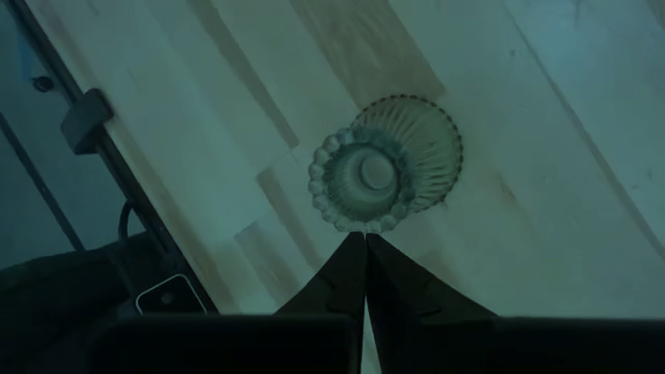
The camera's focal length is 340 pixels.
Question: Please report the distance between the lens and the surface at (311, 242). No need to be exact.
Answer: about 23 centimeters

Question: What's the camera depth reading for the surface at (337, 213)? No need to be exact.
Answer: about 13 centimeters

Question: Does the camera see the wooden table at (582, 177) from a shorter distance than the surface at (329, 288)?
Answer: no

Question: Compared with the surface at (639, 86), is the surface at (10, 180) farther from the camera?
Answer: yes

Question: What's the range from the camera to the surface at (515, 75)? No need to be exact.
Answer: about 17 centimeters

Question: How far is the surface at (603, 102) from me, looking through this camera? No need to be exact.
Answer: about 16 centimeters

